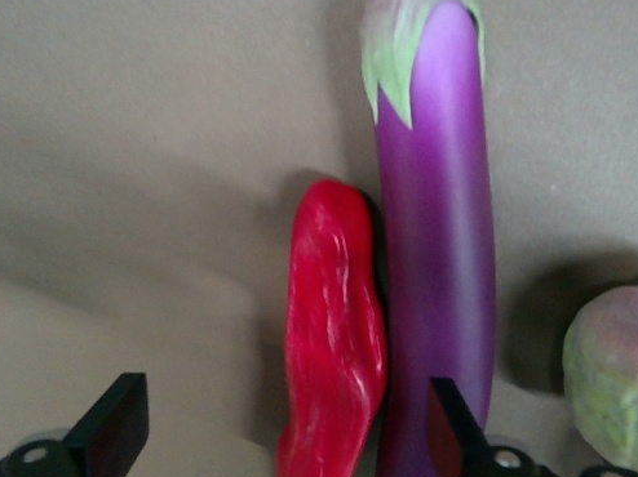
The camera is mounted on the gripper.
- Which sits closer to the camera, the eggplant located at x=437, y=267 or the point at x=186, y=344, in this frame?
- The eggplant located at x=437, y=267.
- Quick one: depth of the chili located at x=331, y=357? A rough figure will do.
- 7 inches.
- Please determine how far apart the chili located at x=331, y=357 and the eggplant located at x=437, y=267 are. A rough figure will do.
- 2 inches.
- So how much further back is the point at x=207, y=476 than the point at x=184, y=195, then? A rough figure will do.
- 2 inches.
